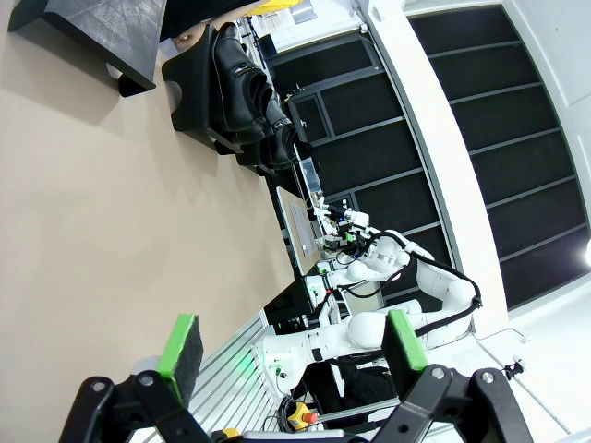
range to point 5,205: 203mm
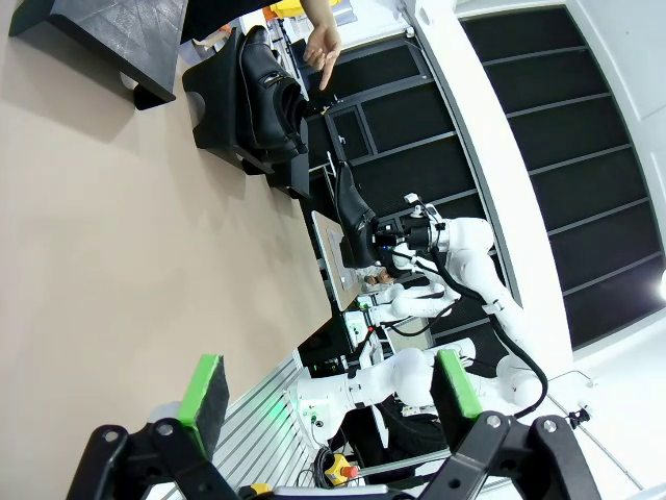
range to point 211,103: 587mm
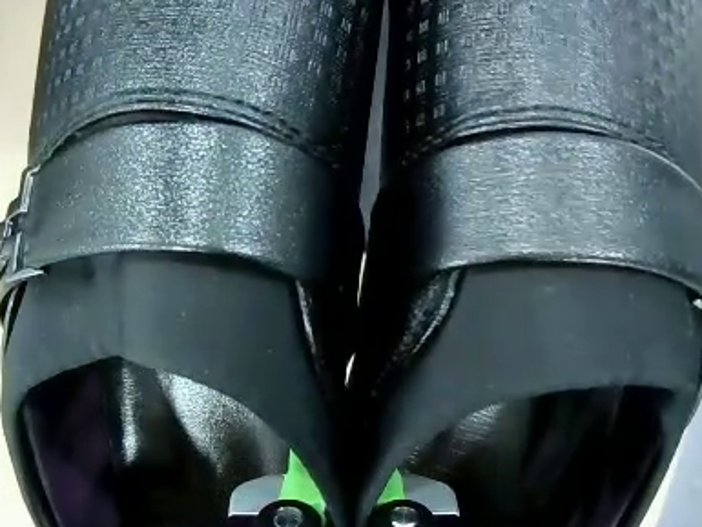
range to point 476,159: 108mm
